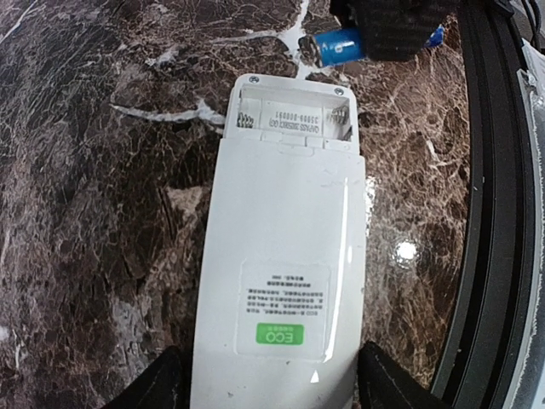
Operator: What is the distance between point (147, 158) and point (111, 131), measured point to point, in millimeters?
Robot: 25mm.
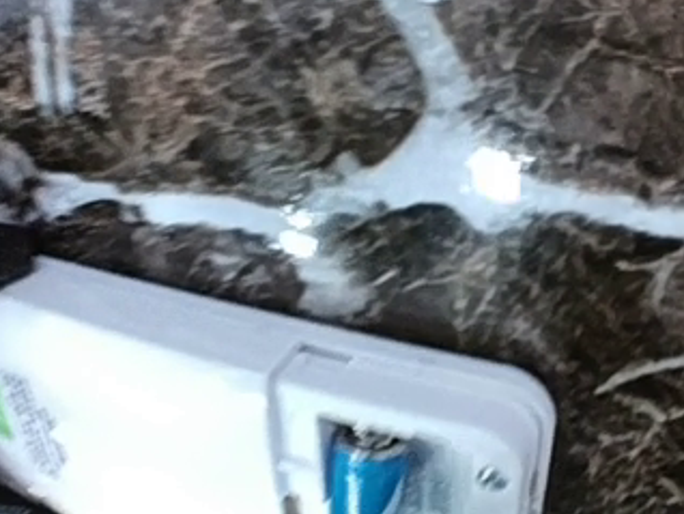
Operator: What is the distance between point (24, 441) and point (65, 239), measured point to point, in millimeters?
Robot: 41mm.
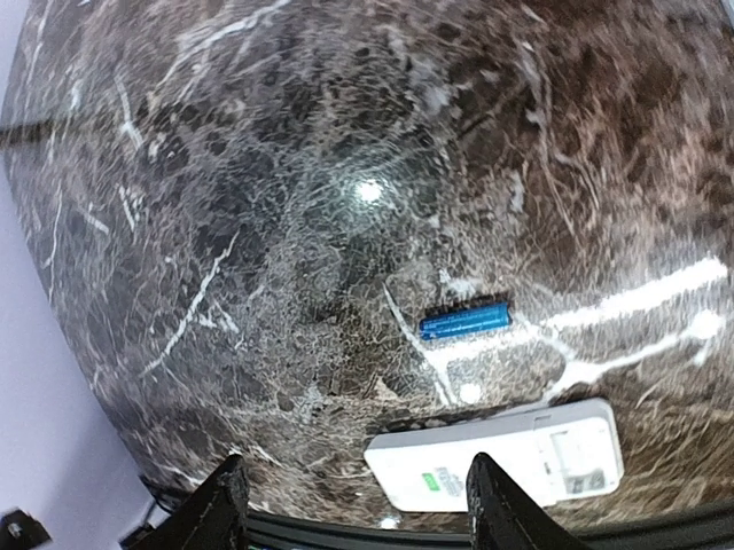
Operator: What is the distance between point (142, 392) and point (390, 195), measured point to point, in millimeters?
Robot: 390mm.
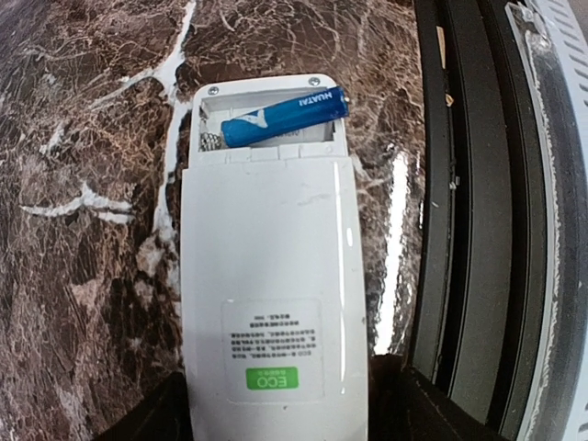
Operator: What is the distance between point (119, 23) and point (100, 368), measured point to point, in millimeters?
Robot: 175mm.
